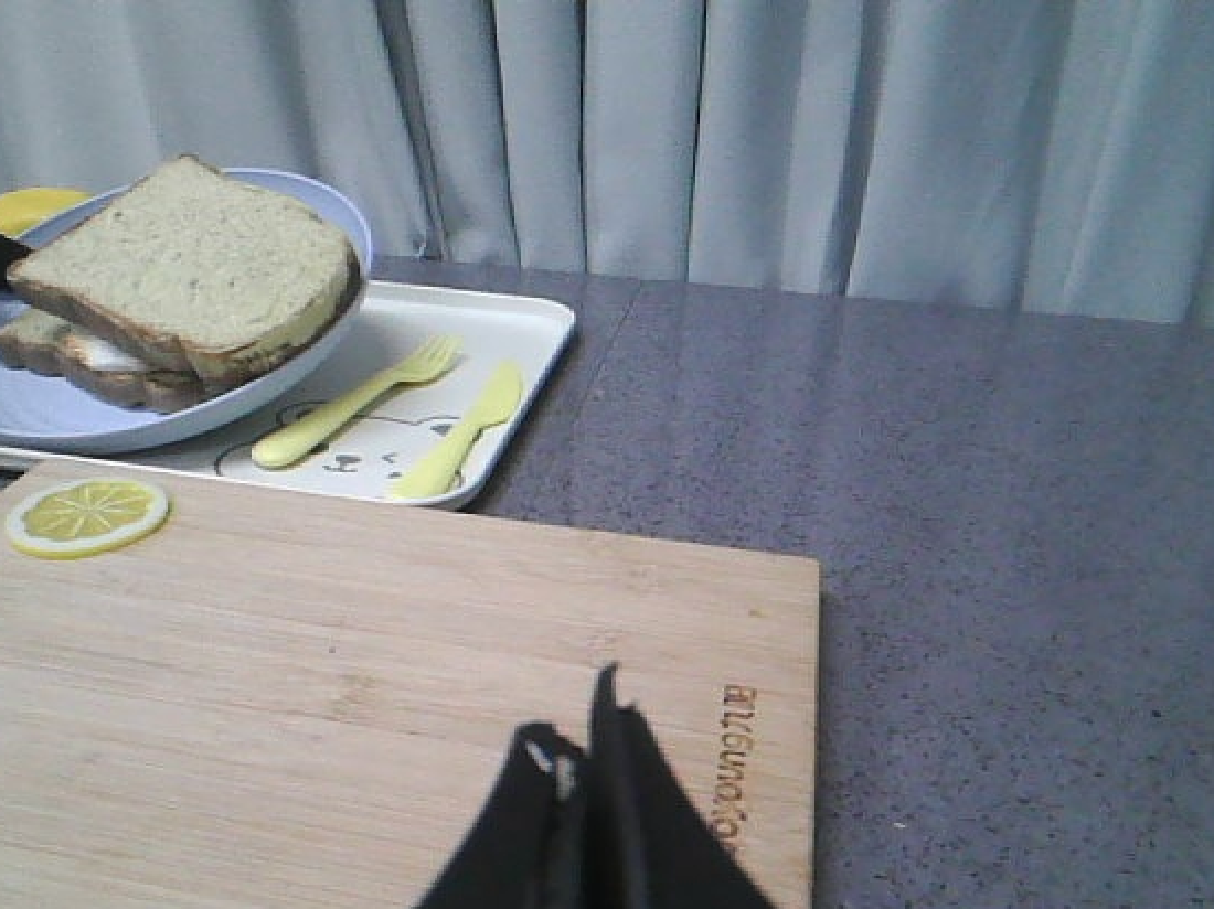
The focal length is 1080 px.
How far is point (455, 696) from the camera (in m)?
0.344
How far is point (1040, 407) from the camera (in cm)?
58.9
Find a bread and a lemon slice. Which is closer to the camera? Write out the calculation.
Bread: pixel (208, 274), depth ≈ 52.9 cm
Lemon slice: pixel (71, 519), depth ≈ 42.4 cm
Depths: 42.4 < 52.9
Closer: lemon slice
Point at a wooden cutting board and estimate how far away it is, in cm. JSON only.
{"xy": [175, 771], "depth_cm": 31.4}
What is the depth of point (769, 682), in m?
0.354
